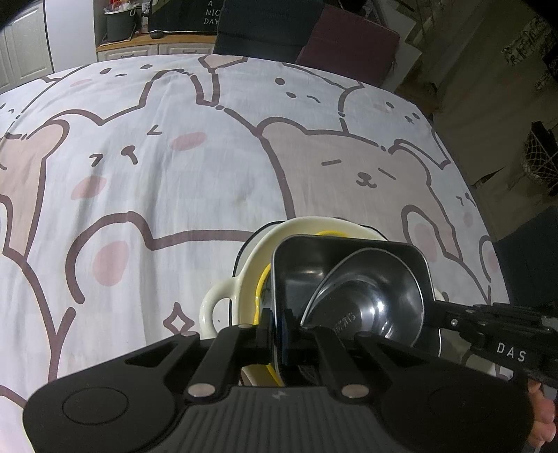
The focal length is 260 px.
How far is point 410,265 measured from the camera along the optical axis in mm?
186

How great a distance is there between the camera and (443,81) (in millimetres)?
2002

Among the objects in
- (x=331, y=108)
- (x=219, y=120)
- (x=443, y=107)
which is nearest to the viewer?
(x=219, y=120)

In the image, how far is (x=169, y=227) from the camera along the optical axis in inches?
9.73

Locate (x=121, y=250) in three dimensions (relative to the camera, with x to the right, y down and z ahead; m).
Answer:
(-0.154, -0.004, 0.222)

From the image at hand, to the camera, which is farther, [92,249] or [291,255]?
[92,249]

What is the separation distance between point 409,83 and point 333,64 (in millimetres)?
1189

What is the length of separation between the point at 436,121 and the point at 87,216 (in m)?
3.186

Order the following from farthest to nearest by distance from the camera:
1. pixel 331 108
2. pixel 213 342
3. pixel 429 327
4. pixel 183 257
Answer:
pixel 331 108 > pixel 183 257 > pixel 429 327 > pixel 213 342

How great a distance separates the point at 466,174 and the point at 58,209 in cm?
285.5

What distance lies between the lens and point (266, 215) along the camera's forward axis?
283 mm

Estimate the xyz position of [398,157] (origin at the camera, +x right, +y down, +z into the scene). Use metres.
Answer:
(0.215, -0.173, 0.407)

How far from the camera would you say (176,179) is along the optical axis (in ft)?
0.886

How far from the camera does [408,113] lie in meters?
0.509

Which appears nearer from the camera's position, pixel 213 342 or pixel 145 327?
pixel 213 342

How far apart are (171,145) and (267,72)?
271mm

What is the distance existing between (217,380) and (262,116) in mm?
374

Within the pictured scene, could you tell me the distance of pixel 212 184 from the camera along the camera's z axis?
0.920 ft

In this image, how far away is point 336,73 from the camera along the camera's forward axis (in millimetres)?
1557

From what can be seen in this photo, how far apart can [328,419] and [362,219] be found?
0.980 ft

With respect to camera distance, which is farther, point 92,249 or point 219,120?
point 219,120

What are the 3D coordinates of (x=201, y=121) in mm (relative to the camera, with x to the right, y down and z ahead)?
(-106, -184, 316)

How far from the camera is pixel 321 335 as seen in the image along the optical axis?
98 millimetres
